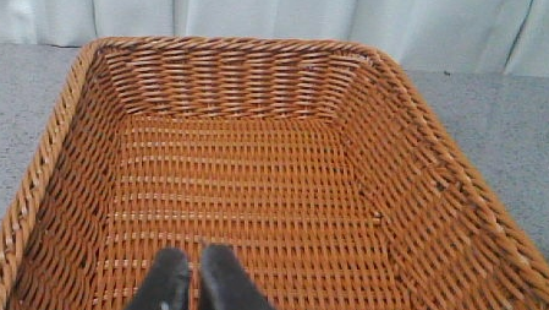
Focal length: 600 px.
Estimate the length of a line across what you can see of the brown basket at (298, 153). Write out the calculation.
Physical span ~ 24.3 cm
Edges: (6, 214), (529, 239)
Span in pixels = sqrt((529 - 6)**2 + (239 - 214)**2) = 524 px
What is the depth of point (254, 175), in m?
0.416
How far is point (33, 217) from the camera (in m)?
0.283
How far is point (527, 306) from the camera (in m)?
0.259
